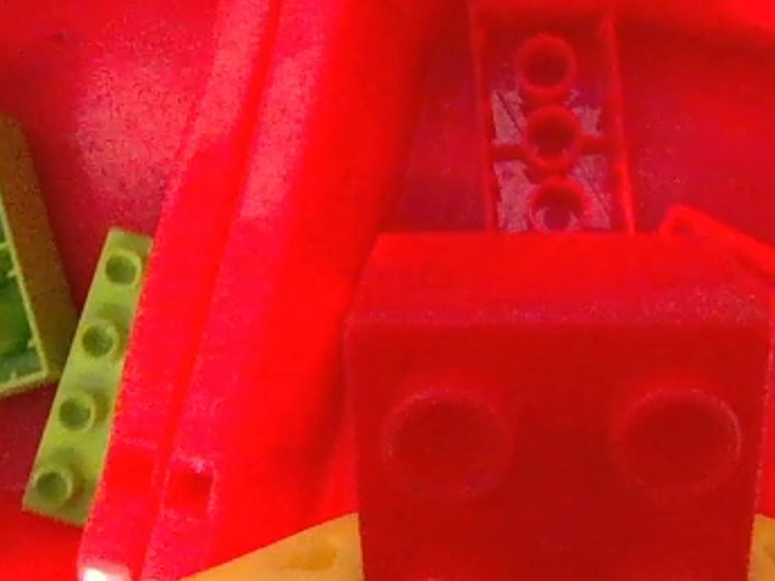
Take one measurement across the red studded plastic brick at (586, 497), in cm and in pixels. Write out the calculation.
Actual size ≈ 3.0 cm
Edge pixels: (361, 497), (753, 497)
Size in pixels = 753 - 361 = 392 px
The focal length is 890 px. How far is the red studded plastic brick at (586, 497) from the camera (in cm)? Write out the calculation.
Depth = focal length * actual size / size in pixels = 890 * 3.0 / 392 = 6.8 cm
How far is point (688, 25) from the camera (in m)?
0.20
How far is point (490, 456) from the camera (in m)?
0.07
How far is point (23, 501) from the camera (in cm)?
19.1
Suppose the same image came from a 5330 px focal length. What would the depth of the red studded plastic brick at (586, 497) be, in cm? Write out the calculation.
Depth = focal length * actual size / size in pixels = 5330 * 3.0 / 392 = 40.8 cm
